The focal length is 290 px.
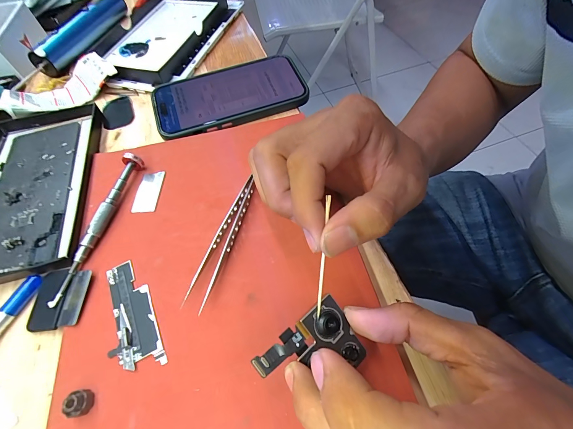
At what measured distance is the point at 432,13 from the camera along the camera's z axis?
156.5 centimetres

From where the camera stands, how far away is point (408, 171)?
0.511 feet

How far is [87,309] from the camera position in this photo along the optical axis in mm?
186

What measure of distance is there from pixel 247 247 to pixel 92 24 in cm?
35.1

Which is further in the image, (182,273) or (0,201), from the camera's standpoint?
(0,201)

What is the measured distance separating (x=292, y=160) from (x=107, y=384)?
0.162 m

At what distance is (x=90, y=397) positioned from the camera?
158 millimetres

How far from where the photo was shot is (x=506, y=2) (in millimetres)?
259

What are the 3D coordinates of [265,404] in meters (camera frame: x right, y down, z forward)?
(-0.011, 0.101, 0.154)

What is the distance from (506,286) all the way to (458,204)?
11.2cm

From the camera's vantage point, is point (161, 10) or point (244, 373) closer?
point (244, 373)

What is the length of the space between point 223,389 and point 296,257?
87mm

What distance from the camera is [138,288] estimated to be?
19.1 centimetres

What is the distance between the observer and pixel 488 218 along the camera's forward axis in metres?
0.357

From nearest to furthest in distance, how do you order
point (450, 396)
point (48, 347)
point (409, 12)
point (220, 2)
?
point (450, 396)
point (48, 347)
point (220, 2)
point (409, 12)

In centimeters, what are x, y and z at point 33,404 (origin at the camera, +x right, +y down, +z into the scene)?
(-14.7, 11.0, 16.7)

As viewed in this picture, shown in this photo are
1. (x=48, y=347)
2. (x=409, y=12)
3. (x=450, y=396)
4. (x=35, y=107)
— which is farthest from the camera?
(x=409, y=12)

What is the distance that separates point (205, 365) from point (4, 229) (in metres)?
0.199

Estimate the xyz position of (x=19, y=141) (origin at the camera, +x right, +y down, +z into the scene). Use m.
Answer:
(-0.258, -0.071, 0.278)

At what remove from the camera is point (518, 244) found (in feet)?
1.087

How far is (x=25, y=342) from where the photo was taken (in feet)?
0.598

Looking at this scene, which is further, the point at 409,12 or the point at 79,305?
the point at 409,12

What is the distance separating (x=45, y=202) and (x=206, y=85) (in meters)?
0.176
